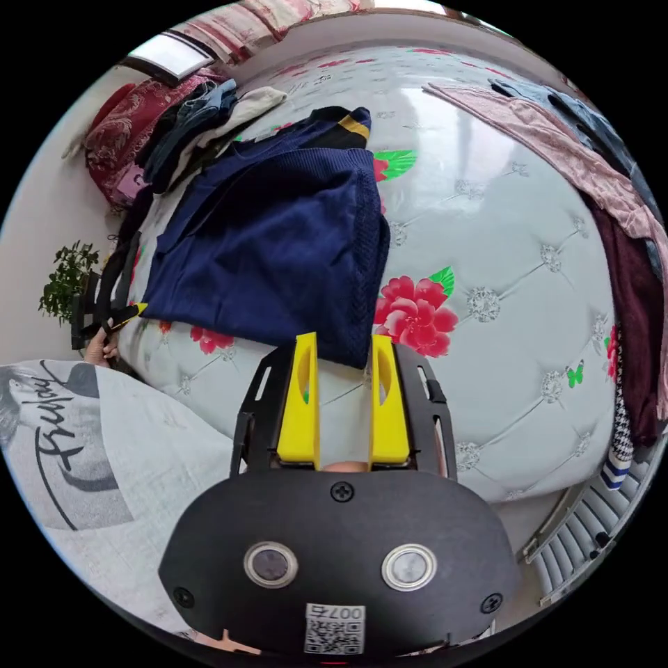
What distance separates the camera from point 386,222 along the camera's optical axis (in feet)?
0.607

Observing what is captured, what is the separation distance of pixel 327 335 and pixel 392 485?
6.02 inches

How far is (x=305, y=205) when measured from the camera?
0.206 metres

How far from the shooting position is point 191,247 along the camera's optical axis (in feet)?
0.961

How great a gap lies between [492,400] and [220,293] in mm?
354

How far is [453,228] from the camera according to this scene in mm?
166

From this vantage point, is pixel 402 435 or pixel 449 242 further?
pixel 449 242

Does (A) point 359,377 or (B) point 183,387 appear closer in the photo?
(A) point 359,377

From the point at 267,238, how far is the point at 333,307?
0.436 ft

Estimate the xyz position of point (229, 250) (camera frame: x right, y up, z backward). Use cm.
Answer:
(-15.3, 13.1, -24.1)

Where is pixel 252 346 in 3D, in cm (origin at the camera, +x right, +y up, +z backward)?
(-10.3, -0.6, -23.1)

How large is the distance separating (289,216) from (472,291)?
0.732 ft

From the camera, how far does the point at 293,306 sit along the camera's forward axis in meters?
0.206

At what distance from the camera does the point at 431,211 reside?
17.4 cm

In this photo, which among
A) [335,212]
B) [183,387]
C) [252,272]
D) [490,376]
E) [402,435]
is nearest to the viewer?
[402,435]

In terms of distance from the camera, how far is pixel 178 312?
0.278 m

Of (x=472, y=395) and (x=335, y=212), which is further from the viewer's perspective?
(x=335, y=212)

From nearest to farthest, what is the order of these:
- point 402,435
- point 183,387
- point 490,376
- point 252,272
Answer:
point 402,435, point 490,376, point 252,272, point 183,387

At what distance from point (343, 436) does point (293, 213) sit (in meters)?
0.262

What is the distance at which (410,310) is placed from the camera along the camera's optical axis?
178mm

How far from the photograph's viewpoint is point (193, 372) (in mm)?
267

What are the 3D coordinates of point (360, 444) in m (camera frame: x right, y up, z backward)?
(0.027, -0.104, -0.182)

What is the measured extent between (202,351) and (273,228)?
209 millimetres
